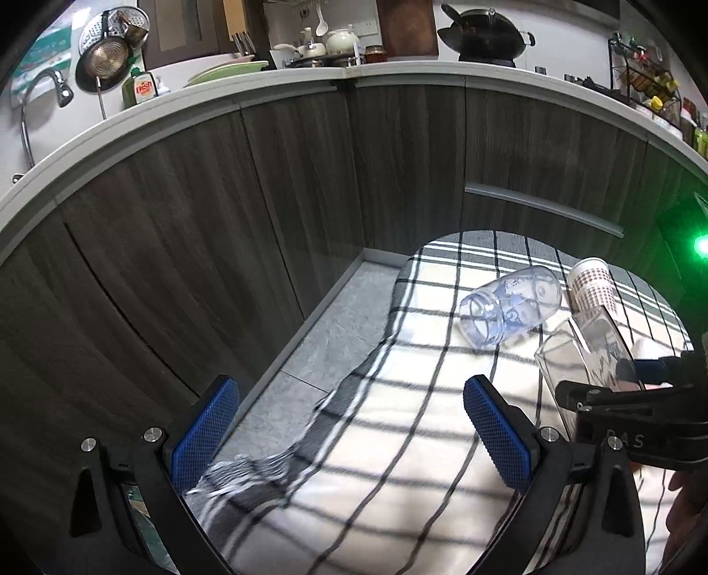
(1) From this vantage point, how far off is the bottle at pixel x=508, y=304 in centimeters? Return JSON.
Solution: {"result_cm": 24.7}
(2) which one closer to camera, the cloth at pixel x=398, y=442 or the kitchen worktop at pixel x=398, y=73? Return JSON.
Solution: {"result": "cloth"}
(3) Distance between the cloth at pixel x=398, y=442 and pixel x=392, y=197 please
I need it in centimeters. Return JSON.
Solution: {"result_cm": 86.8}
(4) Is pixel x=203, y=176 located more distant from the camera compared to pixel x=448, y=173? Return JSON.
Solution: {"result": false}
